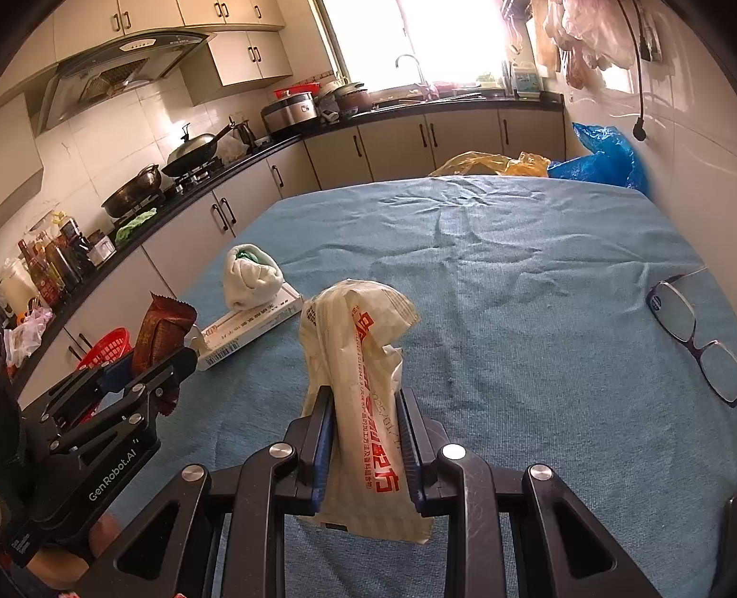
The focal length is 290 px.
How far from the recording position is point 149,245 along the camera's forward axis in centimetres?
78.2

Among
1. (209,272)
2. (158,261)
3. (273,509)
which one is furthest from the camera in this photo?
(158,261)

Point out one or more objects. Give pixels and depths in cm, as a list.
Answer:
- white wrapper (363,372): 10.8 cm
- worktop (535,324): 18.5 cm

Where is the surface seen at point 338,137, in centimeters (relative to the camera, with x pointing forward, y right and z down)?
(145.3, -16.1, -91.1)

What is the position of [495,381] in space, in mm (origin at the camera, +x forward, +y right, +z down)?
(162, 78, 49)

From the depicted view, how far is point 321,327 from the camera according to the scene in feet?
0.392

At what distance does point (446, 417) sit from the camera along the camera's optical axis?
0.500ft

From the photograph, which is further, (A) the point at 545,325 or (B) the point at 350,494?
(A) the point at 545,325

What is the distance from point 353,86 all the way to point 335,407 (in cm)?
199.7

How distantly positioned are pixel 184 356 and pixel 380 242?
23.4cm

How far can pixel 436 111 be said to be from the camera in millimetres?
1198

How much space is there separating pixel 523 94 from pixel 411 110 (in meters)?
0.738

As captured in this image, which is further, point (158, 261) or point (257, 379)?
point (158, 261)

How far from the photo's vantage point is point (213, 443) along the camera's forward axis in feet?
0.551

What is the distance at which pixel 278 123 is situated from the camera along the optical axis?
145.6 centimetres

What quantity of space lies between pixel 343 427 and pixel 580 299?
0.680ft

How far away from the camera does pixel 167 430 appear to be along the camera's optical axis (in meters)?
0.182

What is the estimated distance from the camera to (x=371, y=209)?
0.404 meters
